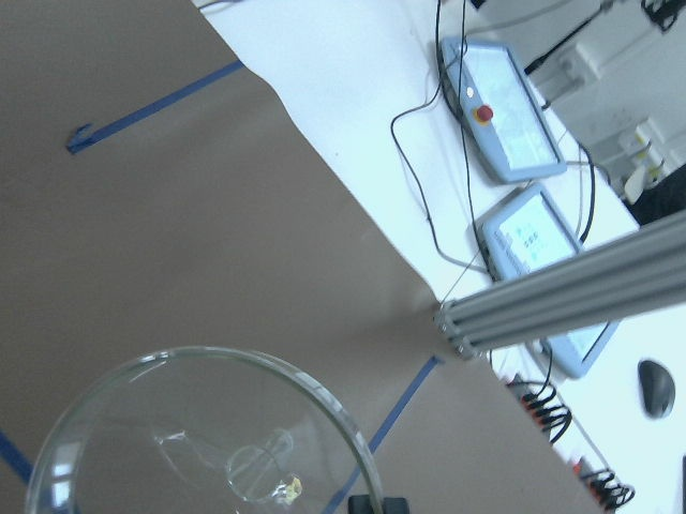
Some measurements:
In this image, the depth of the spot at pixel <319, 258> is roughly 53.7 cm.
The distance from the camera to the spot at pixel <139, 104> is 48.9 cm.
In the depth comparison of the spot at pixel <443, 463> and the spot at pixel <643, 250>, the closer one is the spot at pixel <643, 250>.
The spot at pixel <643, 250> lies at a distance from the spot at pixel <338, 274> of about 28.6 cm.
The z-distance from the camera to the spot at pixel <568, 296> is 46.5 cm.
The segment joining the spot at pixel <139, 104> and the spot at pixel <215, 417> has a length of 36.6 cm.
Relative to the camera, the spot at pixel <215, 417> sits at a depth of 24.0 cm.
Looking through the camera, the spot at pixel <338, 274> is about 54.1 cm away.
